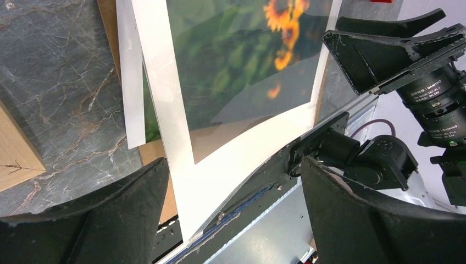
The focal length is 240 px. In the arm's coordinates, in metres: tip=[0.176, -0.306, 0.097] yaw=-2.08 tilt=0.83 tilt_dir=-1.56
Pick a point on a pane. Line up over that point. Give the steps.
Pane: pixel (248, 42)
Spot straight below the gripper: (164, 119)
Offset right in the image: about 0.099 m
Offset up in the image: about 0.052 m
Image right, in the arm's axes = (cos(yaw), sin(yaw)) = (cos(-2.08), sin(-2.08)) = (-0.487, -0.873)
Image up, in the arm's axes = (-sin(yaw), cos(yaw)) = (0.873, -0.487)
Move = offset right * image right + offset up * image up = 0.099 * (-0.487, -0.873) + 0.052 * (0.873, -0.487) = (-0.003, -0.112) m
Target = tip + move = (0.176, -0.306) + (-0.003, -0.112) = (0.173, -0.418) m
Distance to move = sqrt((-0.003)^2 + (-0.112)^2) = 0.112 m
Lined up before moving (within 0.02 m)? 0.112 >= 0.02, so no
